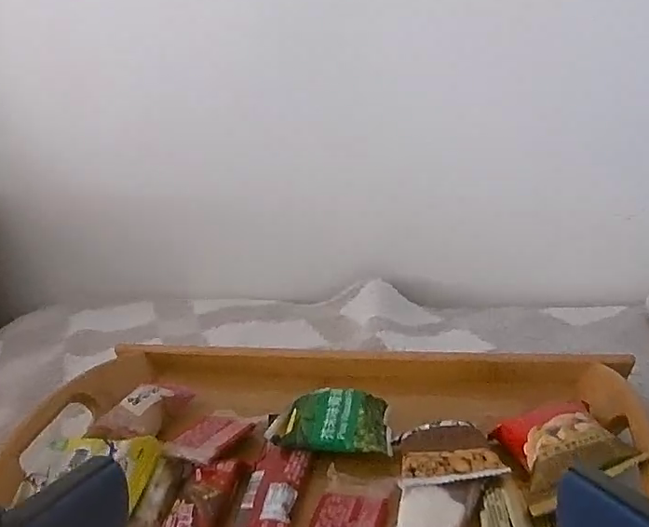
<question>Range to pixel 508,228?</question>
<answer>Roughly 0.620 meters from the viewpoint.</answer>
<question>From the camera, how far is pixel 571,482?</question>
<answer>Looks like 0.122 meters.</answer>
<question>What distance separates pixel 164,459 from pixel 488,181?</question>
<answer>My estimate is 0.382 meters.</answer>
